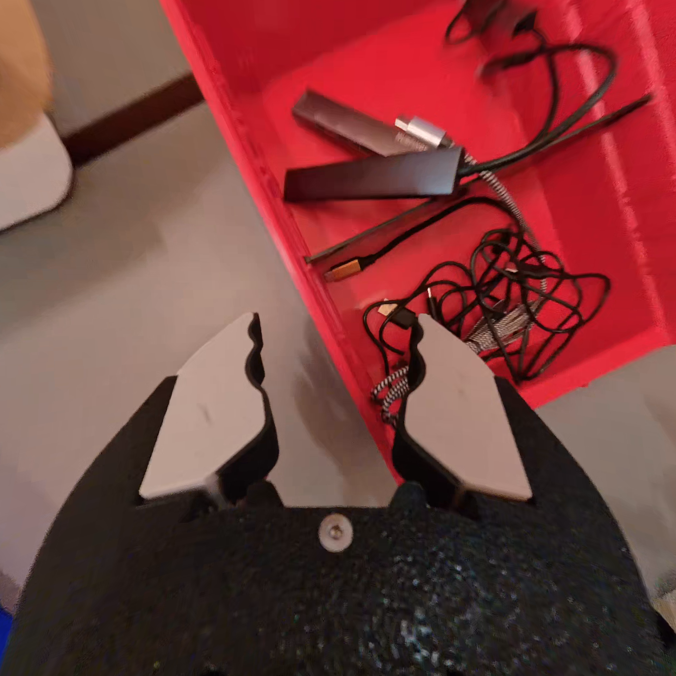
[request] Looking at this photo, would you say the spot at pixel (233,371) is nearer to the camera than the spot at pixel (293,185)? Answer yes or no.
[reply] Yes.
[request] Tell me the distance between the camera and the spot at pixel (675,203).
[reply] Approx. 0.156 metres.
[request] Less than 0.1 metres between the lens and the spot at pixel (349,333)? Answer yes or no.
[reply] No.
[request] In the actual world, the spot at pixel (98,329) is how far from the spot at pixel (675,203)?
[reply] Approx. 0.375 metres.
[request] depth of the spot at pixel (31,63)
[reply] Approx. 0.106 metres.
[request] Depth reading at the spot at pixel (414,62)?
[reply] Approx. 0.203 metres.
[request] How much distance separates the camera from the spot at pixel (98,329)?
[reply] Approx. 0.212 metres.
